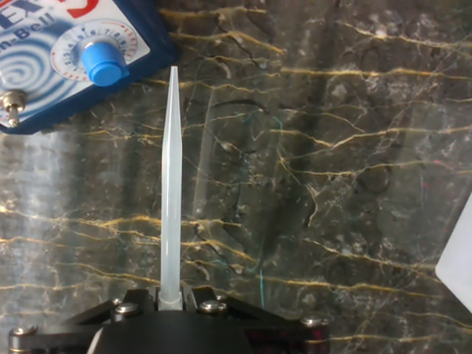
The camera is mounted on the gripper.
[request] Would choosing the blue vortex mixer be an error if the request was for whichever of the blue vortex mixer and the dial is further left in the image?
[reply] no
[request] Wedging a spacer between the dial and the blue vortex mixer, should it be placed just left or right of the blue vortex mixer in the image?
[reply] right
